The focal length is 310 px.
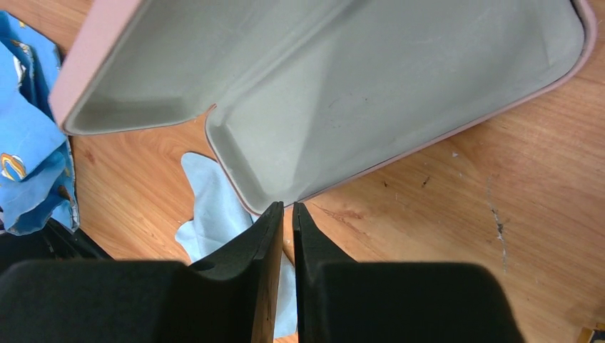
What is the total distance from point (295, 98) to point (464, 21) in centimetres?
7.9

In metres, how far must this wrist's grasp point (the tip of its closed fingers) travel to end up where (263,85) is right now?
0.07

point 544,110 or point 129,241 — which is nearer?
point 544,110

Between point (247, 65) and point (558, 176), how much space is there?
142 millimetres

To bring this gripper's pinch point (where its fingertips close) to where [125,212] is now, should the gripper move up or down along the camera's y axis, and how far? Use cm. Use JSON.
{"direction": "down", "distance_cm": 2.1}

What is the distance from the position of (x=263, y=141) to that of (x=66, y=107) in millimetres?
92

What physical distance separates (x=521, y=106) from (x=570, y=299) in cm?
8.0

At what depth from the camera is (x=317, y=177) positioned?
165 millimetres

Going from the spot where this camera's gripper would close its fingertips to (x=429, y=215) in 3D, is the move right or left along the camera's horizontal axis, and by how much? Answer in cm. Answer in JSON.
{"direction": "right", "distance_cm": 6.5}

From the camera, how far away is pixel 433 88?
123 millimetres

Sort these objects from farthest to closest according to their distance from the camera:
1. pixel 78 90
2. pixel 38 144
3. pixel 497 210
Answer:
pixel 38 144
pixel 497 210
pixel 78 90

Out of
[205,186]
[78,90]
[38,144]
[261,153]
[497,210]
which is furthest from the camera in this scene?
[38,144]

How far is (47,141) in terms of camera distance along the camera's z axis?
286mm

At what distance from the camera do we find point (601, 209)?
108mm

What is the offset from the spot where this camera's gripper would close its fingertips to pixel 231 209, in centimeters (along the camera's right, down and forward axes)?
(-3.9, 0.6, 5.2)

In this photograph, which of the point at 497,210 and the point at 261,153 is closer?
the point at 497,210

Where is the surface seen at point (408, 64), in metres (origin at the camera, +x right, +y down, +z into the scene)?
(0.044, -0.043, 0.124)

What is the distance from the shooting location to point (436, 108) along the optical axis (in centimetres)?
12.4

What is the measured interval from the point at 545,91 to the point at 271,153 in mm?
124

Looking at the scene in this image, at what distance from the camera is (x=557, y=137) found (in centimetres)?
10.8

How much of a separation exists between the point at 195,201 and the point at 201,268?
0.497ft

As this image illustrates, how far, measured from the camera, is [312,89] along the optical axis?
0.15 m

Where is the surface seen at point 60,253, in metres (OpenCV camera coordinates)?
(-0.295, 0.103, 0.374)

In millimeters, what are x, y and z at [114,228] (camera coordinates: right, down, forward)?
(-190, 60, 312)

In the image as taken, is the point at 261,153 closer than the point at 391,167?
No

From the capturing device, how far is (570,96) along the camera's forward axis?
0.10 meters

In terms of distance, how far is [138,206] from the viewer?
0.27 m
